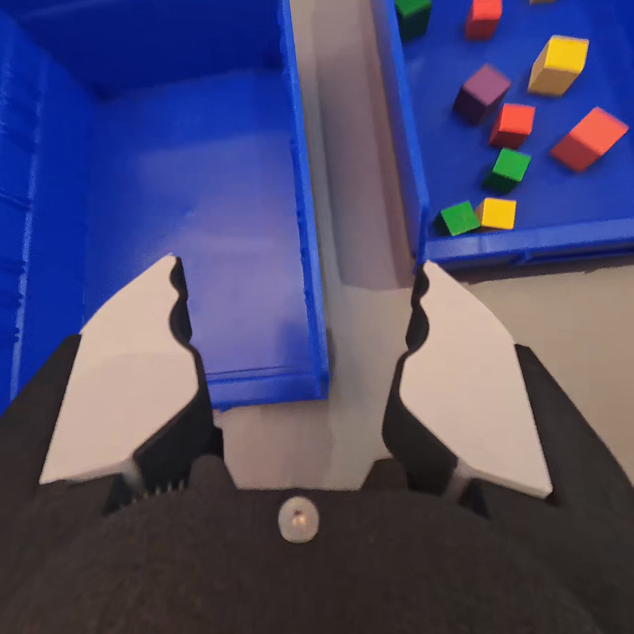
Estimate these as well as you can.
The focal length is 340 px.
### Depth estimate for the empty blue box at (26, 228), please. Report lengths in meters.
0.229 meters

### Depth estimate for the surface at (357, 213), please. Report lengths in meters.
0.264 meters

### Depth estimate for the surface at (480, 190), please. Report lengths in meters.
0.257 meters

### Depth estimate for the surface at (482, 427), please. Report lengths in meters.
0.071 meters

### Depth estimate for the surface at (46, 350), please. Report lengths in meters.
0.239 meters

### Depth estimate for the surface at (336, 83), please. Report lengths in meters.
0.278 meters

